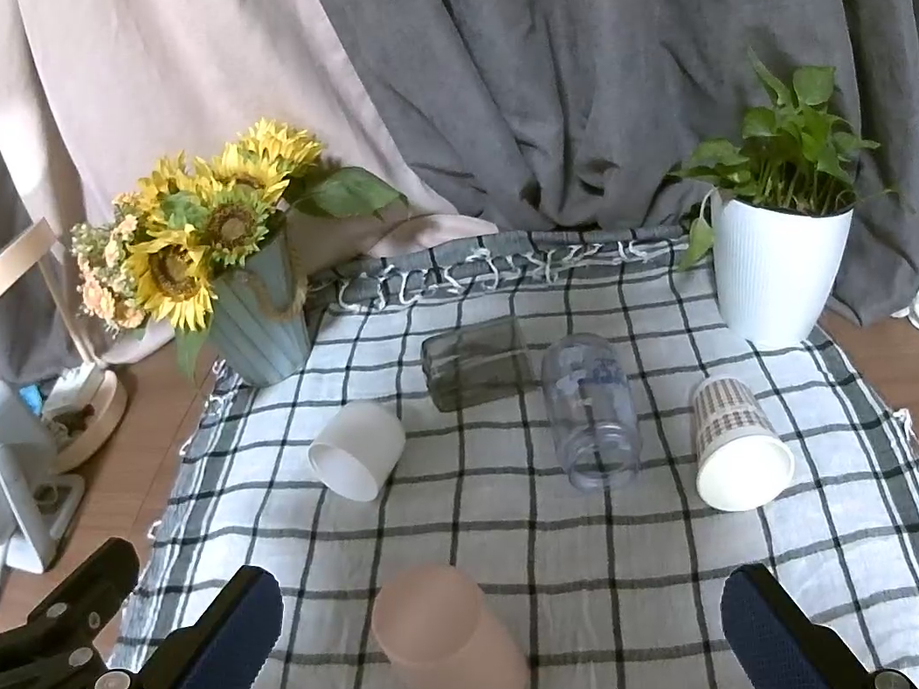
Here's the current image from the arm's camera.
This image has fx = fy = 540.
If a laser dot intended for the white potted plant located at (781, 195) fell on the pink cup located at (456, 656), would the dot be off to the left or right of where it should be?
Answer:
left
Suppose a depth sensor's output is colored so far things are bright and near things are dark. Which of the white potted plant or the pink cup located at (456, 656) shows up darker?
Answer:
the pink cup
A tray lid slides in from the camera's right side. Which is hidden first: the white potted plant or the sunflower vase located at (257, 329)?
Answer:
the white potted plant
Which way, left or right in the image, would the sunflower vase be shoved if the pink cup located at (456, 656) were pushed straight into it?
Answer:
left
